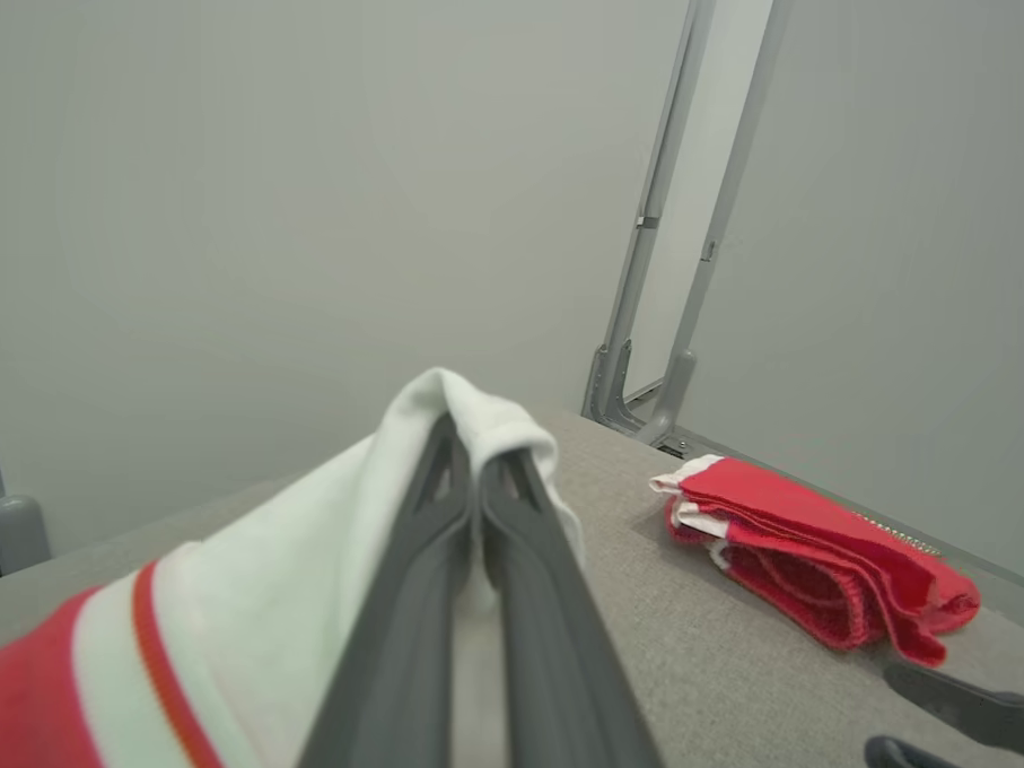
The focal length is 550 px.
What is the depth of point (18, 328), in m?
0.45
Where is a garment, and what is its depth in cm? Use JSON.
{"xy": [868, 591], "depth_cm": 27.2}
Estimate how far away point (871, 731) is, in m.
0.24
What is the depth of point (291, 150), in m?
0.56
